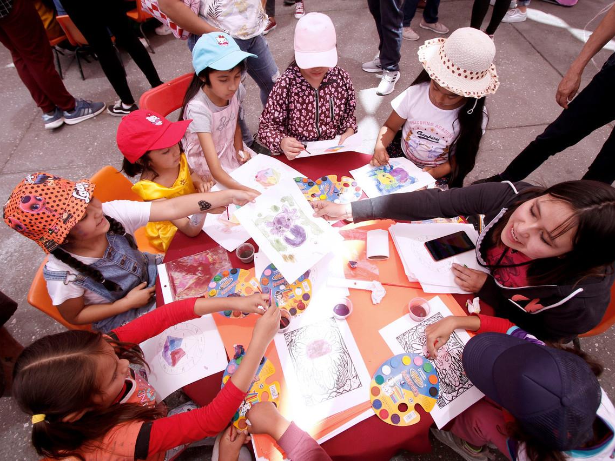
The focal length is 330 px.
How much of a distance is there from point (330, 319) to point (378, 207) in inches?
21.8

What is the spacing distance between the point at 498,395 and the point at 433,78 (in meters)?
1.43

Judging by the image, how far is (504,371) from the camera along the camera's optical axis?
38.1 inches

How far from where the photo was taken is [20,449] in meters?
1.86

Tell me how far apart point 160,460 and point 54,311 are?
726 mm

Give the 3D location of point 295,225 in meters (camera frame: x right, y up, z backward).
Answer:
(-0.05, 0.02, -1.50)

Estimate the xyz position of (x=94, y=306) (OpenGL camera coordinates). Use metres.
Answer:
(-0.91, -0.33, -1.47)

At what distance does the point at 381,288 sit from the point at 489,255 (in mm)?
500

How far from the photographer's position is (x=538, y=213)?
45.9 inches

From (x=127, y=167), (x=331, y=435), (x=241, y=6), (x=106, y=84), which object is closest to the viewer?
(x=331, y=435)

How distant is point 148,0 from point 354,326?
258cm

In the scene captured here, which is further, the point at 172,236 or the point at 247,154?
the point at 247,154

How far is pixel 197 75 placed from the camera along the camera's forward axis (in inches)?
74.1

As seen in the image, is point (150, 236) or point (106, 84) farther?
point (106, 84)

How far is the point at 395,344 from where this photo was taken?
47.6 inches

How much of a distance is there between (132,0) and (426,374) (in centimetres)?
492

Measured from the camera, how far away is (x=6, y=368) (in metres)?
1.75

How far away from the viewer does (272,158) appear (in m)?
1.88

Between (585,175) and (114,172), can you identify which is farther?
(585,175)

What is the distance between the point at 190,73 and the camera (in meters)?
2.10

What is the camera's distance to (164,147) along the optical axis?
5.42 feet

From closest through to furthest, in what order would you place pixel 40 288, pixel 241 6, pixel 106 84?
pixel 40 288, pixel 241 6, pixel 106 84

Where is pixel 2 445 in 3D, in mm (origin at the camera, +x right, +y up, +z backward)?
(-1656, -1170, -1877)
